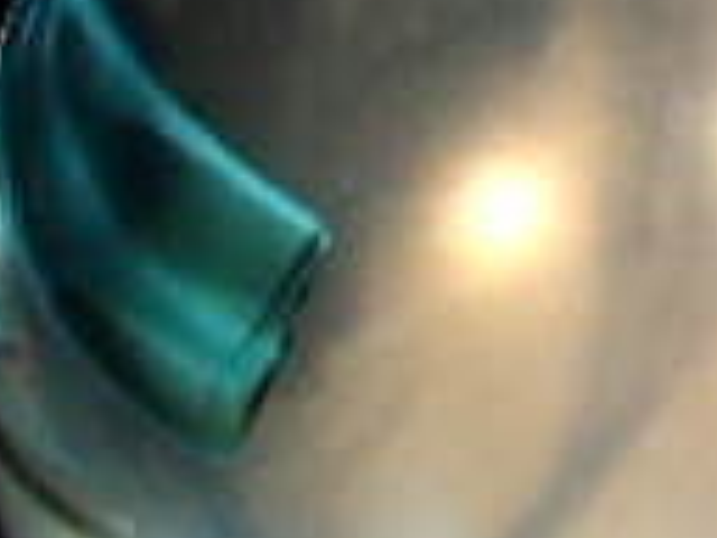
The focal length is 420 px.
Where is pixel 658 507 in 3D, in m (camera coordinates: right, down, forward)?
(0.063, 0.063, 0.081)

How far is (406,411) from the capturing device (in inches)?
3.31

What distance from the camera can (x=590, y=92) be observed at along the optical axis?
0.058 m

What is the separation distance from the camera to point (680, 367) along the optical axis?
0.067 meters

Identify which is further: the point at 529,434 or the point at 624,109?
the point at 529,434

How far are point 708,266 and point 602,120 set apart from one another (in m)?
0.035

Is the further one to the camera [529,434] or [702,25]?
[529,434]

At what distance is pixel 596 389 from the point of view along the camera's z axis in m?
0.074

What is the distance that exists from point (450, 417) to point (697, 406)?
54mm

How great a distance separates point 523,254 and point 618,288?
0.061ft

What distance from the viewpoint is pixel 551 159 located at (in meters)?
0.063

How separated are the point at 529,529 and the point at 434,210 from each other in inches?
2.96

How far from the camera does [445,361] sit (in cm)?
7.9

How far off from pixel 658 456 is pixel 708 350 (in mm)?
30

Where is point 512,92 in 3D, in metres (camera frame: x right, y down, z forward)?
(0.020, -0.027, 0.062)

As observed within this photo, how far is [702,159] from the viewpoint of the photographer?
0.055 meters

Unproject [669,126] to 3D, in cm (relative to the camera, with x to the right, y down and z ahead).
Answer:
(4.6, -2.5, 5.5)

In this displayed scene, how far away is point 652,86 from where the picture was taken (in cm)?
5.5

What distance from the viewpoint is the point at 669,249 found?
0.061 meters
